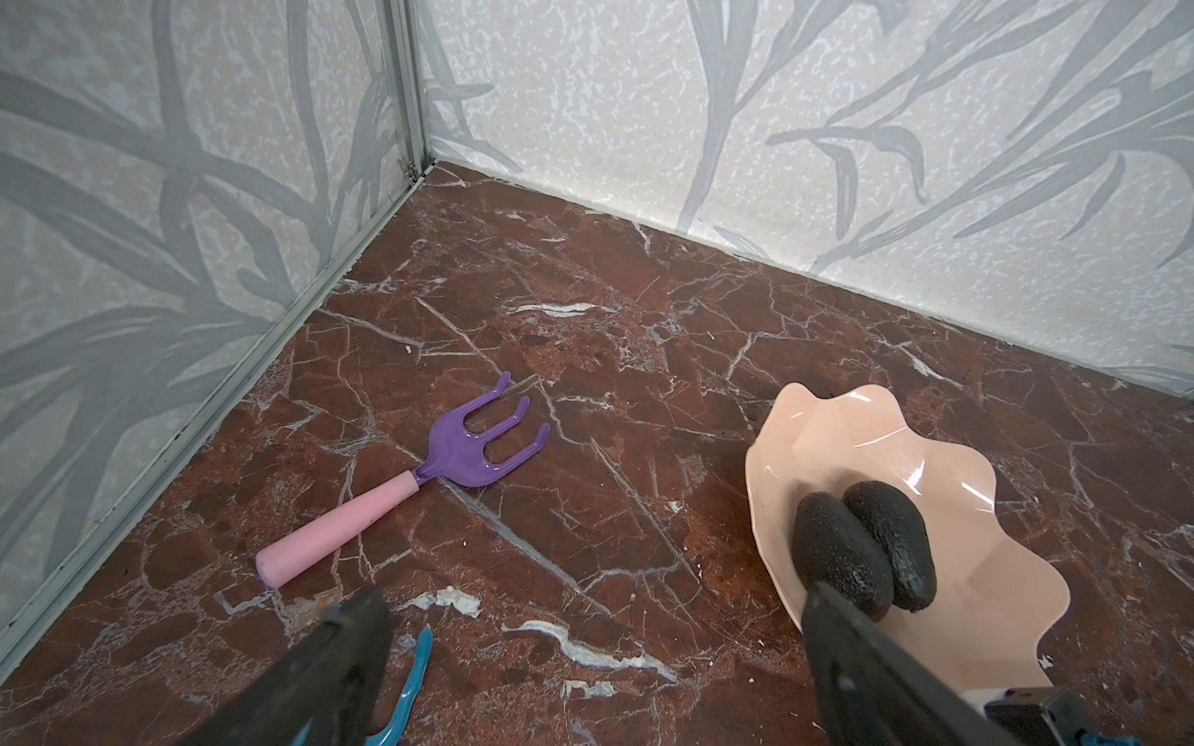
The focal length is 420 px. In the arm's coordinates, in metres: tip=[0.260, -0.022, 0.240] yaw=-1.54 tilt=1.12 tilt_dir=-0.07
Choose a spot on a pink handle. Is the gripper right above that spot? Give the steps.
Pink handle: at (313, 542)
Going straight down, the gripper lands at: (518, 678)
Gap right in the image ≈ -0.144 m
Gap up in the image ≈ 0.068 m
Image right, in the arm's axes = (cos(yaw), sin(yaw)) = (cos(-1.54), sin(-1.54)) = (0.031, -1.000)
Image up, in the arm's axes = (-sin(yaw), cos(yaw)) = (1.000, 0.031)
Move = gap right × image right + gap up × image up = -0.144 × (0.031, -1.000) + 0.068 × (1.000, 0.031) = (0.064, 0.146) m
New position = tip + move = (0.260, -0.022) + (0.064, 0.146) = (0.324, 0.124) m
Distance to move = √(0.064² + 0.146²) = 0.159 m
Lined up (within 0.02 m)? 0.159 ≥ 0.02, so no
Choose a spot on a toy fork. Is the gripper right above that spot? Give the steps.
Toy fork: at (458, 459)
Going straight down, the gripper lands at: (518, 678)
Gap right in the image ≈ -0.062 m
Gap up in the image ≈ 0.135 m
Image right, in the arm's axes = (cos(yaw), sin(yaw)) = (cos(-1.54), sin(-1.54)) = (0.031, -1.000)
Image up, in the arm's axes = (-sin(yaw), cos(yaw)) = (1.000, 0.031)
Move = gap right × image right + gap up × image up = -0.062 × (0.031, -1.000) + 0.135 × (1.000, 0.031) = (0.133, 0.066) m
New position = tip + move = (0.260, -0.022) + (0.133, 0.066) = (0.393, 0.044) m
Distance to move = √(0.133² + 0.066²) = 0.148 m
Lined up (within 0.02 m)? 0.148 ≥ 0.02, so no
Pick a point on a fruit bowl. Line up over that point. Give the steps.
Fruit bowl: at (827, 444)
Going straight down, the gripper lands at: (518, 678)
Gap right in the image ≈ 0.269 m
Gap up in the image ≈ 0.169 m
Image right, in the arm's axes = (cos(yaw), sin(yaw)) = (cos(-1.54), sin(-1.54)) = (0.031, -1.000)
Image up, in the arm's axes = (-sin(yaw), cos(yaw)) = (1.000, 0.031)
Move = gap right × image right + gap up × image up = 0.269 × (0.031, -1.000) + 0.169 × (1.000, 0.031) = (0.177, -0.264) m
New position = tip + move = (0.260, -0.022) + (0.177, -0.264) = (0.437, -0.286) m
Distance to move = √(0.177² + (-0.264)²) = 0.318 m
Lined up already (within 0.02 m)? 0.318 ≥ 0.02, so no
